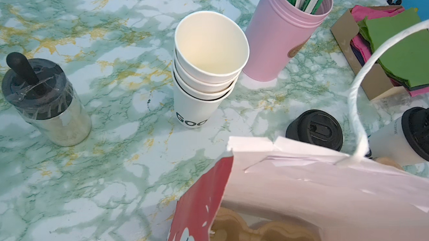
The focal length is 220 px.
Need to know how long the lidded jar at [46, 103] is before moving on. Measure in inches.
5.5

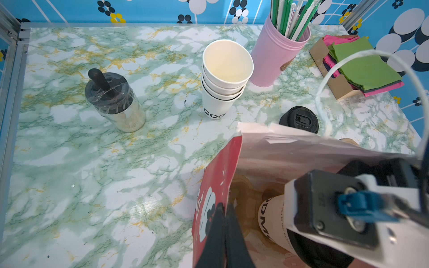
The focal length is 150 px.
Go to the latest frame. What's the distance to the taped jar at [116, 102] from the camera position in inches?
9.5

